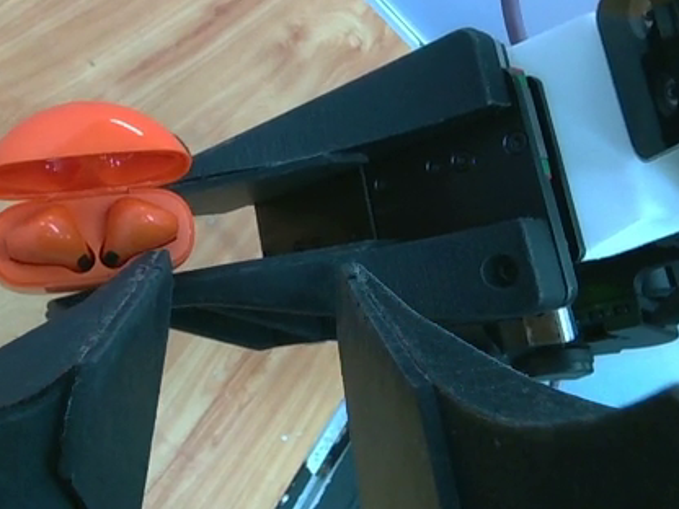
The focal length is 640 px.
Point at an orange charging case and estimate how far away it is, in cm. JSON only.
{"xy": [80, 154], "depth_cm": 13.6}
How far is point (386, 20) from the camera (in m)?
0.63
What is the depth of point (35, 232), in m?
0.14
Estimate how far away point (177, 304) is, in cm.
16.2
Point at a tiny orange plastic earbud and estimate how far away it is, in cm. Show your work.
Location: (137, 227)
Opposite edges: (105, 238), (168, 210)
Apparent size = √((168 - 105)² + (238 - 210)²) = 69 px
True size ≈ 1.6 cm
Depth = focal length · true size / apparent size = 640 · 1.6 / 69 = 14.8 cm
